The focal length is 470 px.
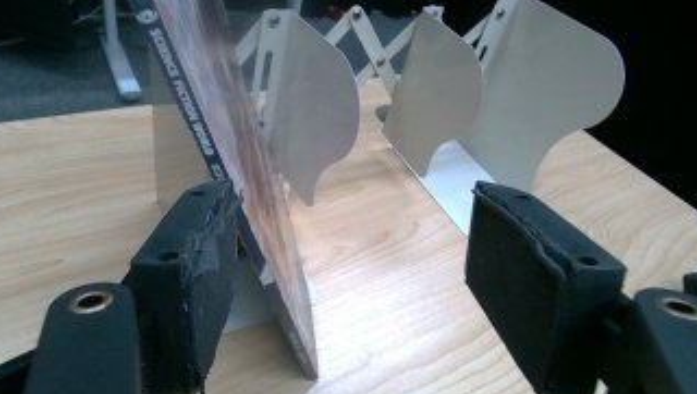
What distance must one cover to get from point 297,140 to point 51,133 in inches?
8.99

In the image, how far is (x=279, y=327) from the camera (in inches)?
12.59

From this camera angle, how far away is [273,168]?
38.1cm

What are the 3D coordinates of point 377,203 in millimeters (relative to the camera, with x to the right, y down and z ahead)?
(26, 6, 439)

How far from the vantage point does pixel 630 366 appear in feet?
0.220

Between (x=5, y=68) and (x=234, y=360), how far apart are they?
1677mm

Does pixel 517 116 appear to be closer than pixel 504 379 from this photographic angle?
No

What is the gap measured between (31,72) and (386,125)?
1.527 m

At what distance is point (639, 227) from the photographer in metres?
0.510

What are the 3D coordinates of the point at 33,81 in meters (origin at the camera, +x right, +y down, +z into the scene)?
(-1.037, -0.381, 1.452)

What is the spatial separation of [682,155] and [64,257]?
1.061 m

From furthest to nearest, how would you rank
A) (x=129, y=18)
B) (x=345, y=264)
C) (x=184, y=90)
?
(x=129, y=18), (x=345, y=264), (x=184, y=90)

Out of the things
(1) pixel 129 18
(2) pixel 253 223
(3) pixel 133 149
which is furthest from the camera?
(1) pixel 129 18

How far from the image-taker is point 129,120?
0.439 metres

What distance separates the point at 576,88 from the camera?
1.367 ft

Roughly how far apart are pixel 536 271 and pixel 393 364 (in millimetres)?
265

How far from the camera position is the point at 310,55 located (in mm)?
328

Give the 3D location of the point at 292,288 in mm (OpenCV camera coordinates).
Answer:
(-33, 53, 274)

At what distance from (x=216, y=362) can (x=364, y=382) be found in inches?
3.78

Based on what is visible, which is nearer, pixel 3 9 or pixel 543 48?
pixel 543 48

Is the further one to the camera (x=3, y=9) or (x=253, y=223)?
(x=3, y=9)

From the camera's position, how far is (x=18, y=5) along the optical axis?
143.8 centimetres

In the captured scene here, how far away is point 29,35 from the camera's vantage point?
1.510 m
